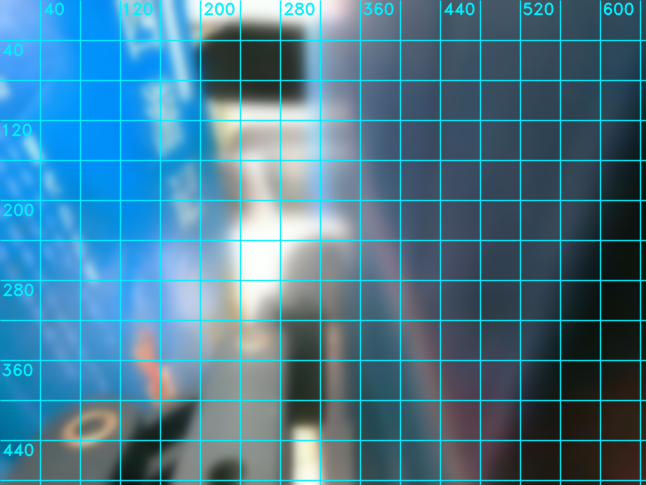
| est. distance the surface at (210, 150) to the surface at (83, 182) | 10 cm |
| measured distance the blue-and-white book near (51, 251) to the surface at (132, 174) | 5 cm |
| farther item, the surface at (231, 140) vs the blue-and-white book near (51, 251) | the surface at (231, 140) |
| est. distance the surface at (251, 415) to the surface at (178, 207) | 12 cm |
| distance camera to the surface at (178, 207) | 17 cm |
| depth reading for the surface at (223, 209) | 22 cm |
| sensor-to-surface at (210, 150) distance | 20 cm |
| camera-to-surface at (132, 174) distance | 13 cm |
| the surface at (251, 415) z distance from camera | 6 cm |
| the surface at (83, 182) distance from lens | 10 cm |
